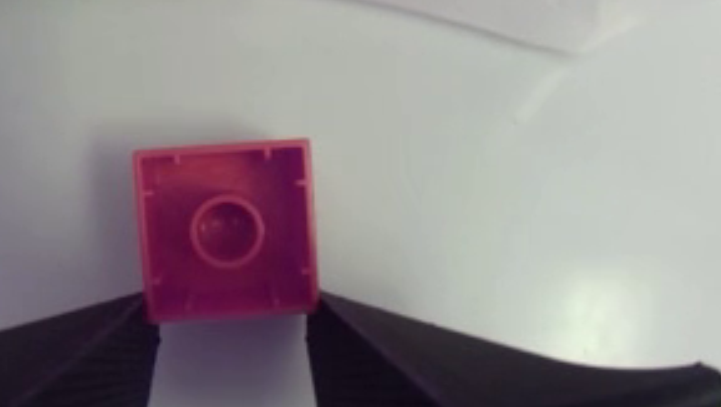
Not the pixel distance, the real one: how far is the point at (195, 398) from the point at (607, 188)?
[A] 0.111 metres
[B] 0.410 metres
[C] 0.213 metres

[A]

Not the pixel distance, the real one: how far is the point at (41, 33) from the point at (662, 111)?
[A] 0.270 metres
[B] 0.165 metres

[B]

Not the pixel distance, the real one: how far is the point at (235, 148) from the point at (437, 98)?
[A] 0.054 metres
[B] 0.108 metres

[A]

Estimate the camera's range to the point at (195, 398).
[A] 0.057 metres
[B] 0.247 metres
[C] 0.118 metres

[C]

